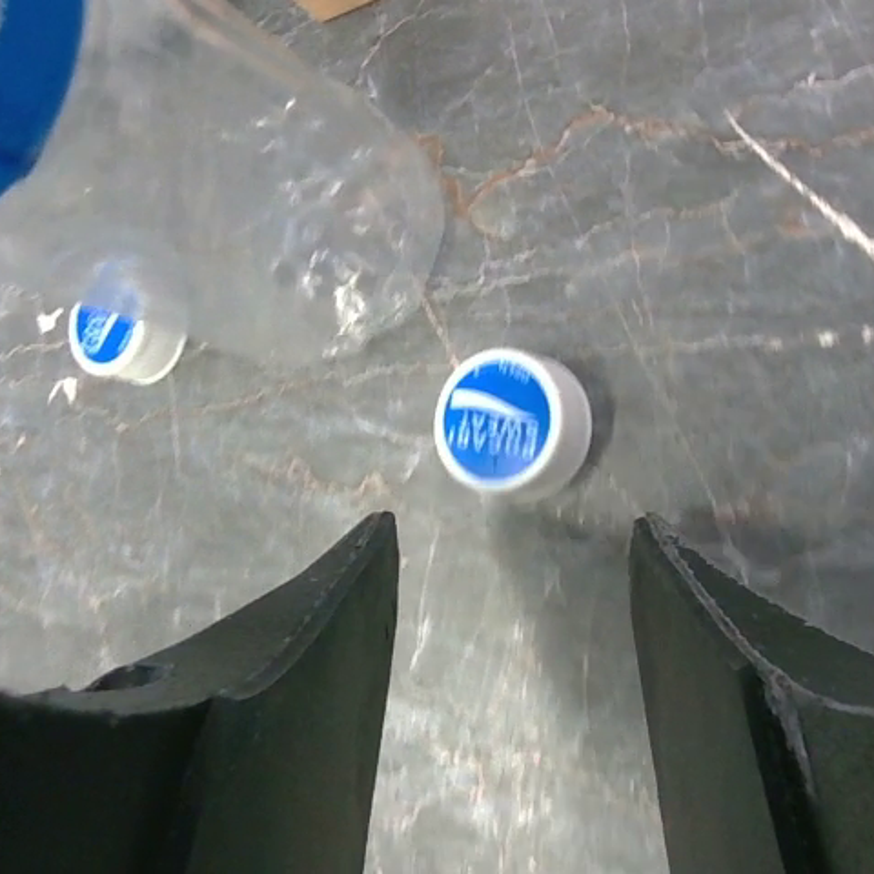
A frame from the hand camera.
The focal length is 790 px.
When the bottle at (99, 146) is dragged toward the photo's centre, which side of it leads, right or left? Right.
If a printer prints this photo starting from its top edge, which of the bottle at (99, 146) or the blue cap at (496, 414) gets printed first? The bottle.
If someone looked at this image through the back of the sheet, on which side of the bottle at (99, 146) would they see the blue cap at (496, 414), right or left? Left.
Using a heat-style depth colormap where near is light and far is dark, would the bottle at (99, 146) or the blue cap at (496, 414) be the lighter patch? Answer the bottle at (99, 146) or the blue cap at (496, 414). The bottle.
